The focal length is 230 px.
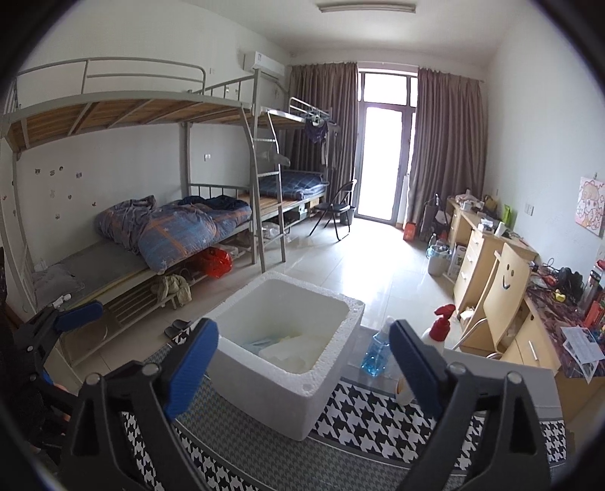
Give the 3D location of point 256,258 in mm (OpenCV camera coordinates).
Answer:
(-470, 15, 2297)

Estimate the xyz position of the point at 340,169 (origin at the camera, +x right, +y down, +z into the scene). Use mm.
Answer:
(595, -1417, 3518)

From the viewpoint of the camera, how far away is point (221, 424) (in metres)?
0.276

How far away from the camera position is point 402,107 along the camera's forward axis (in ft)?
9.474

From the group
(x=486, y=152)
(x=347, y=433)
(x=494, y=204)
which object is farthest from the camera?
(x=486, y=152)

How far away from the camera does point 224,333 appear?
0.299m

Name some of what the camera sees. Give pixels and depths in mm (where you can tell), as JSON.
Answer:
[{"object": "blue spray bottle", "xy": [376, 353], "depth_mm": 366}, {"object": "pale blue pack", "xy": [261, 345]}]

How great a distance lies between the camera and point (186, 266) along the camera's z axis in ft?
5.920

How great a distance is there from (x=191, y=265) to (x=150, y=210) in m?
0.603

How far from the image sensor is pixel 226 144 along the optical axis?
270.5 centimetres

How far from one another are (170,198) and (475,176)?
4.115 m

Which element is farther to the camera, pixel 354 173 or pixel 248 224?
pixel 354 173

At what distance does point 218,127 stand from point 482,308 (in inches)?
128.34

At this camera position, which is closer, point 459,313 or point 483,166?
point 459,313

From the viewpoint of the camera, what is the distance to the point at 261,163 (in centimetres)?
196.4

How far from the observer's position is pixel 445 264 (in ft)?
7.194

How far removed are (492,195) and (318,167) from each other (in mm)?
2747

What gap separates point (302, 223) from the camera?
3451mm
